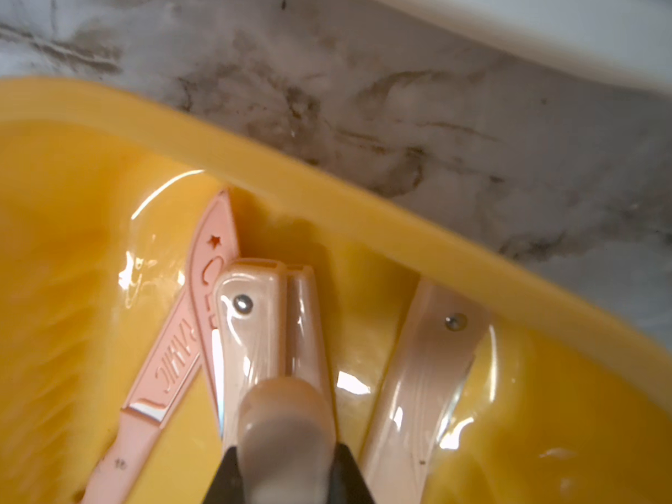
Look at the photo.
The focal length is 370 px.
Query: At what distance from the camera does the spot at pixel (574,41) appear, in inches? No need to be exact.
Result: around 4 in
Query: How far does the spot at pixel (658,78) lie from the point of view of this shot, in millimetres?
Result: around 101 mm
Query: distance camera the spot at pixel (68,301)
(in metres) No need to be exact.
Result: around 0.12 m
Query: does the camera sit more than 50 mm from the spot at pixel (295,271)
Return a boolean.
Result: true
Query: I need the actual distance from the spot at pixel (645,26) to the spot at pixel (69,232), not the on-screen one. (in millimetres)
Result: around 158 mm
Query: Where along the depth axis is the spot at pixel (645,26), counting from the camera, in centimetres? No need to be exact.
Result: around 10 cm
